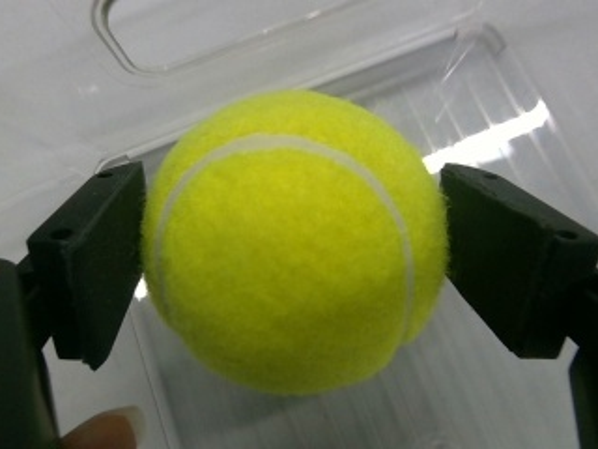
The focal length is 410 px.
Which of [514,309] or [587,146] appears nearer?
[514,309]

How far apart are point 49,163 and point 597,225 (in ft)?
0.591

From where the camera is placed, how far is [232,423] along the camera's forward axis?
0.373 feet

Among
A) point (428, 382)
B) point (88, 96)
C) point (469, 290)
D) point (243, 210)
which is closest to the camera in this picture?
point (243, 210)

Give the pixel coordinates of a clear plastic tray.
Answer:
[150,43]

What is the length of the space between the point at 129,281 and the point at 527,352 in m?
0.084

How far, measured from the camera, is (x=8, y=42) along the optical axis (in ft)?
0.492

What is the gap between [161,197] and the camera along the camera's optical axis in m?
0.083

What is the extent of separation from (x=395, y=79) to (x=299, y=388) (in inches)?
4.05

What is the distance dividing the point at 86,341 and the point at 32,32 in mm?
139

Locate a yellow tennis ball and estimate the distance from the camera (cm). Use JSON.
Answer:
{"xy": [290, 244], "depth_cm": 7.4}

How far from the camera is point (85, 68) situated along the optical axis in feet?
0.473

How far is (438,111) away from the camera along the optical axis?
136 millimetres

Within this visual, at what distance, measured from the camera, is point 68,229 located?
0.235 ft

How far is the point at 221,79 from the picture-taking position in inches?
5.41

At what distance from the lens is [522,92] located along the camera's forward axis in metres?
0.137

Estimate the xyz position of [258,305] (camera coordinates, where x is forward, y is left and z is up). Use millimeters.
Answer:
(76, 8, -15)

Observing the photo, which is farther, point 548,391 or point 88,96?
point 88,96

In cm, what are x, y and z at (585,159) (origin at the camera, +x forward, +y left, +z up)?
(13.3, -8.9, 2.0)
